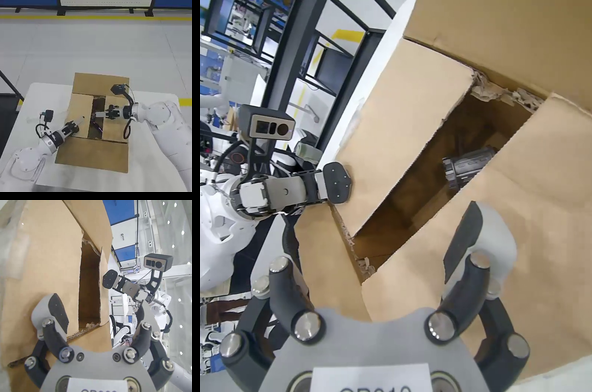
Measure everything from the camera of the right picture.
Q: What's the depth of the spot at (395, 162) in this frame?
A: The depth is 8.0 in.
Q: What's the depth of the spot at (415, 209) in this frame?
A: The depth is 14.1 in.
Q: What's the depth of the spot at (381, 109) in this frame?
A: The depth is 8.6 in.
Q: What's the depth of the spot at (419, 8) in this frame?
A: The depth is 7.0 in.
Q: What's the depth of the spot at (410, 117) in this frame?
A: The depth is 7.5 in.
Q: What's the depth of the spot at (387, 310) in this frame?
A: The depth is 7.4 in.
